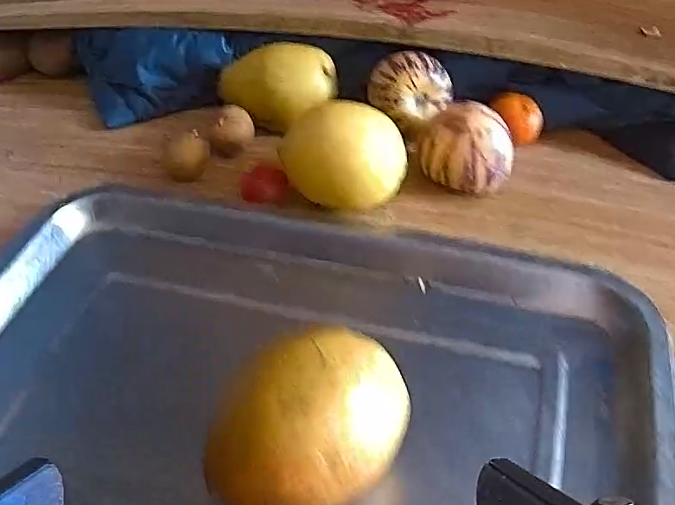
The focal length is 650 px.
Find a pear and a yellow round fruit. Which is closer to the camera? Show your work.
Pear: at (278, 82), depth ≈ 35.4 cm
Yellow round fruit: at (307, 429), depth ≈ 18.5 cm
Comparison: 18.5 < 35.4
Closer to the camera: yellow round fruit
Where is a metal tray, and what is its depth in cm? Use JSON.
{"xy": [96, 347], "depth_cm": 26.8}
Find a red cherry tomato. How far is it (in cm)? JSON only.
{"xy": [264, 183], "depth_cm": 32.6}
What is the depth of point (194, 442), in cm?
23.1
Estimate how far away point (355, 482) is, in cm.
19.0
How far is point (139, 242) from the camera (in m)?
0.32
